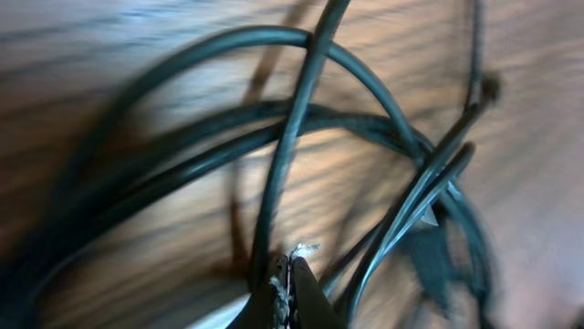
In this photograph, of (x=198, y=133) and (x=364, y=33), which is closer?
(x=198, y=133)

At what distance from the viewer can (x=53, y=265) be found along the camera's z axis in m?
0.06

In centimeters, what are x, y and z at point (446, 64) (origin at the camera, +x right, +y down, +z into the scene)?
(6.7, -4.4, 12.8)

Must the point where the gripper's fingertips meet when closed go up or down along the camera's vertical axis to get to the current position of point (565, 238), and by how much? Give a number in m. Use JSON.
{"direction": "down", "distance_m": 0.036}

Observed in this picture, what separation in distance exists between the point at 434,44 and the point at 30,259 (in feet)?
0.48

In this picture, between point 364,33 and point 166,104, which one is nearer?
point 166,104

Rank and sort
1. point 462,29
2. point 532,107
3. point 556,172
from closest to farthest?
point 462,29
point 532,107
point 556,172

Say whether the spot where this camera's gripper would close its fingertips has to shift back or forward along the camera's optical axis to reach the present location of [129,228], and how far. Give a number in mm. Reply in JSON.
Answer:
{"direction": "back", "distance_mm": 24}

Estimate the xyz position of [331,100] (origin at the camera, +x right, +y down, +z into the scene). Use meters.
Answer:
(0.013, -0.021, 0.098)

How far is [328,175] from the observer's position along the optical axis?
10.3 cm

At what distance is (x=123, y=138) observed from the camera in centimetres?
6.7

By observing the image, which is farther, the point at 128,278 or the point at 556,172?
the point at 556,172

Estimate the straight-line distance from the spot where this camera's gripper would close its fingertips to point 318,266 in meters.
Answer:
0.02

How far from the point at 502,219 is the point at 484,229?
0.073 ft

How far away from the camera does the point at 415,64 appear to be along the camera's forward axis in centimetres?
11.7

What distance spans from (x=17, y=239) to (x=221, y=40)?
0.06 meters

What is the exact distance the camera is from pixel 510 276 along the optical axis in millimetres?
220

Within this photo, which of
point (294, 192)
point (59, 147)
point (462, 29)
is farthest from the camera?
point (462, 29)

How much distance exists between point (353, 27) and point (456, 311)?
0.569ft

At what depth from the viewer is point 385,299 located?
0.14 meters

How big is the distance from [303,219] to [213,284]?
0.03 metres

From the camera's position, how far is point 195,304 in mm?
85

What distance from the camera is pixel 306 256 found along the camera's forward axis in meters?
0.10

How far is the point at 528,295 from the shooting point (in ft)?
0.82

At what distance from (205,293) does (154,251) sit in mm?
21

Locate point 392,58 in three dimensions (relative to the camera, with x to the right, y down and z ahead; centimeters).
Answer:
(3.7, -4.0, 11.0)

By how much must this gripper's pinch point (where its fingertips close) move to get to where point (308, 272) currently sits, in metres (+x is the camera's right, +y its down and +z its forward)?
(0.005, -0.005, -0.016)
